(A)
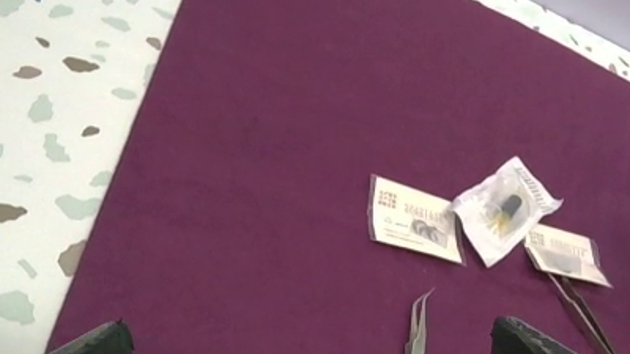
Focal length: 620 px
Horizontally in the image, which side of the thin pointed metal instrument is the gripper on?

left

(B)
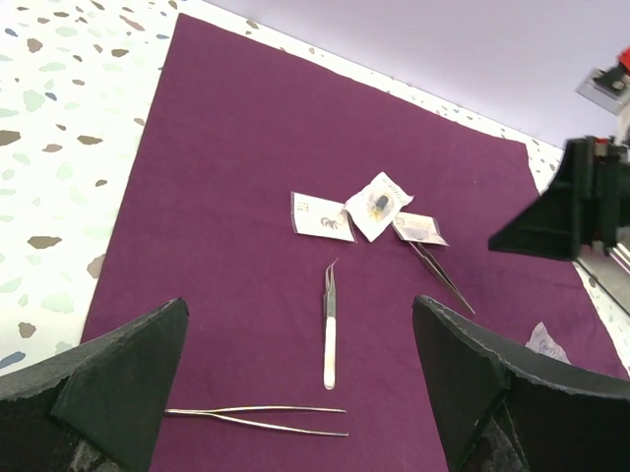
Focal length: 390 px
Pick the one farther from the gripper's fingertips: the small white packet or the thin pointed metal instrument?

the small white packet

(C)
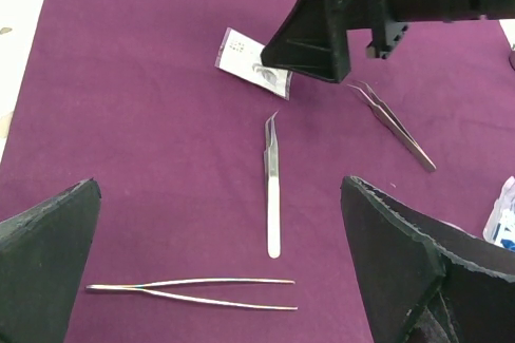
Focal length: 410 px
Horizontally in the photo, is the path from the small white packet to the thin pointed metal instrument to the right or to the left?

right

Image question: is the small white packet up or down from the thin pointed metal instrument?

up

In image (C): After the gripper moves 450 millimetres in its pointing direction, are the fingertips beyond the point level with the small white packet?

yes

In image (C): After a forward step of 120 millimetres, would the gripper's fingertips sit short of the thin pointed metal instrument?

yes

